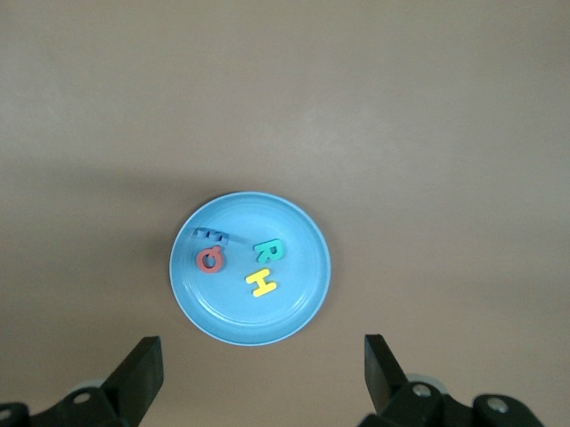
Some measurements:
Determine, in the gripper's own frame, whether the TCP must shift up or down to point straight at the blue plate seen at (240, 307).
It's down in the gripper's frame.
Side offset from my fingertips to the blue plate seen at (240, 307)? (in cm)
That's 4.6 centimetres to the left.
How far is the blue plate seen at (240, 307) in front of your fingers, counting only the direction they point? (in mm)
About 276 millimetres, forward only.
